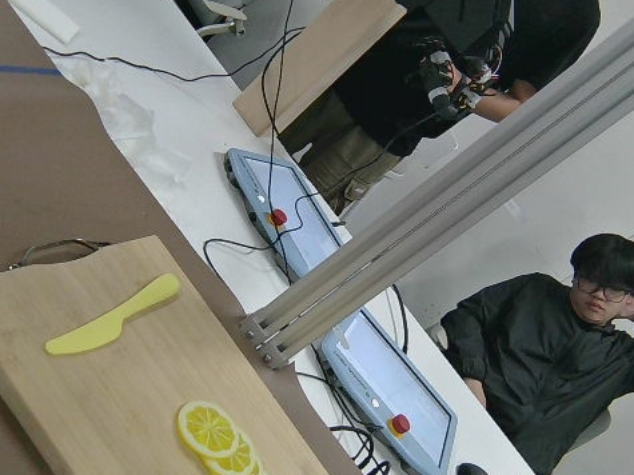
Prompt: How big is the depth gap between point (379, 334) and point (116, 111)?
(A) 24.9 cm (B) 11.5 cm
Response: (A)

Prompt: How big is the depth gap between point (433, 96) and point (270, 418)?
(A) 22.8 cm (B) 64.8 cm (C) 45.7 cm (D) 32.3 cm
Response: (B)

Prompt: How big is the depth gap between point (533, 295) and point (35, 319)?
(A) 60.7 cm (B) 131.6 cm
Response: (B)

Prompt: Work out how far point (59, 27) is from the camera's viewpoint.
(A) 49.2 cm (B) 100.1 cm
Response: (B)

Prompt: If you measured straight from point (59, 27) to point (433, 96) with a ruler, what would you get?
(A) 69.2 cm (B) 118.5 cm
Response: (A)

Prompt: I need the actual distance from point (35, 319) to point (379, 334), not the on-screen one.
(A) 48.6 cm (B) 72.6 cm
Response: (B)

